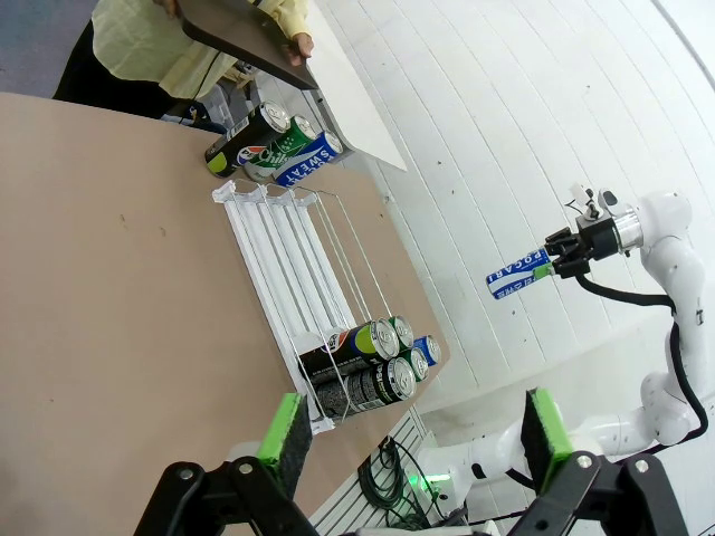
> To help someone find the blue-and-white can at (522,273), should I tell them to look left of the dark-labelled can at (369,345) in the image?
no
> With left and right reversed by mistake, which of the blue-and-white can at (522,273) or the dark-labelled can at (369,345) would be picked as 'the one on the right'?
the dark-labelled can
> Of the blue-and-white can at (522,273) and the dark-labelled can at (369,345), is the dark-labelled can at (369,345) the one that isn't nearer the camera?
no
